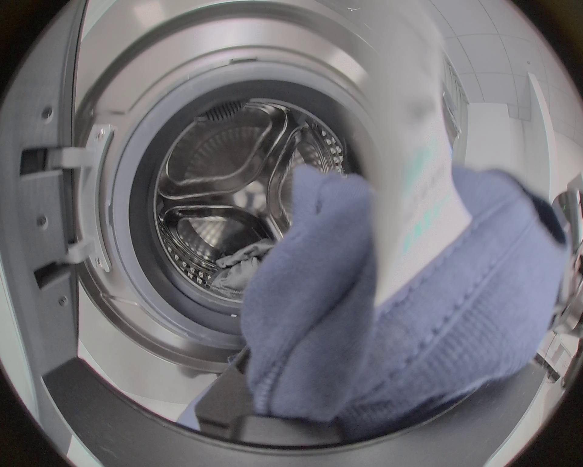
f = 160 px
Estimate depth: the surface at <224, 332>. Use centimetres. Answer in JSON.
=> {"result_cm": 17.5}
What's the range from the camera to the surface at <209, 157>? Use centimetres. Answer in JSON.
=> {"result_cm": 33.4}
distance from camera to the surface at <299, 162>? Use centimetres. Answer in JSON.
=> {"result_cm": 42.6}
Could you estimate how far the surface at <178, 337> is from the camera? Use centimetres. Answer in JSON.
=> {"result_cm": 14.5}
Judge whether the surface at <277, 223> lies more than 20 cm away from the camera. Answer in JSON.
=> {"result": true}
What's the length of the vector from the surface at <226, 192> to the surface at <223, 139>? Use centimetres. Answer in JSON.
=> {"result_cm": 13.2}
